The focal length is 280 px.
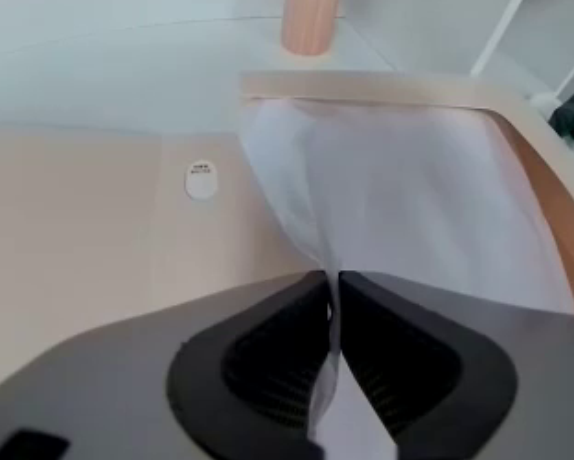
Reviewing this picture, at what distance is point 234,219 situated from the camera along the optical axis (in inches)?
6.83

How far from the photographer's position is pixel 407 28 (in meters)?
0.214

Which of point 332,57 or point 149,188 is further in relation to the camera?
point 332,57

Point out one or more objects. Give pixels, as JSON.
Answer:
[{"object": "folder", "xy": [28, 238]}]

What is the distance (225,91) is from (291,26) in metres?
0.102

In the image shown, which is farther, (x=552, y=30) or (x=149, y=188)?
(x=552, y=30)

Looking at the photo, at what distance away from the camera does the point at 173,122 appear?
201 millimetres

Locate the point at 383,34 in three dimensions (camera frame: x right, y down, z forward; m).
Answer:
(0.108, -0.221, 0.249)

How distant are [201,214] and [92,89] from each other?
16.8 cm

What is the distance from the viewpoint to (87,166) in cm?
17.7

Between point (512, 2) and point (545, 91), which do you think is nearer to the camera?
point (512, 2)

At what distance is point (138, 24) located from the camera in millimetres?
250

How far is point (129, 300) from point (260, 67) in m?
0.222

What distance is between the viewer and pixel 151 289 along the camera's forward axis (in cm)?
15.2

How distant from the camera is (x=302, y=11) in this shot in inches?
8.31

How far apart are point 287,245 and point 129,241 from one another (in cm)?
9.2

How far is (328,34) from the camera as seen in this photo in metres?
0.236

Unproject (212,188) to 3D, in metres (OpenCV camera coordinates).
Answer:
(-0.048, -0.025, 0.181)
